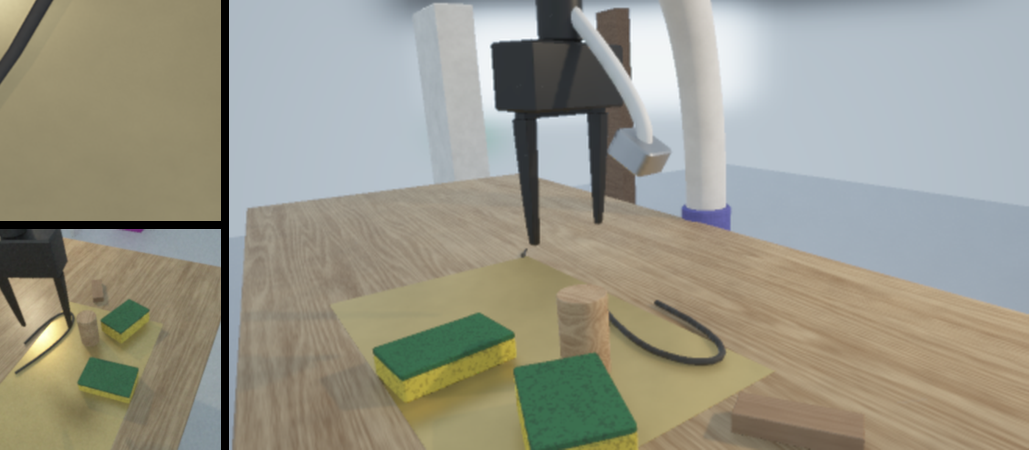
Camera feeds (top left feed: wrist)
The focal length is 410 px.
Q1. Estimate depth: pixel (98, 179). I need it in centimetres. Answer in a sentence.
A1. Pixel (98, 179) lies at roughly 23.7 centimetres from the camera.

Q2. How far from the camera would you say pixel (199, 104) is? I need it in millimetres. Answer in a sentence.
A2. In this image, the depth of pixel (199, 104) is roughly 206 millimetres.

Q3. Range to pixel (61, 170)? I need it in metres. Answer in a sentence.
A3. The distance from the camera to pixel (61, 170) is 0.233 metres.

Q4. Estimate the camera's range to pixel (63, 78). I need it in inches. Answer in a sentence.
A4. In camera coordinates, pixel (63, 78) has a depth of 7.9 inches.

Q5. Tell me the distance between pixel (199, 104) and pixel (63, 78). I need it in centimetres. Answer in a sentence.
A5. Pixel (199, 104) and pixel (63, 78) are 6.9 centimetres apart.

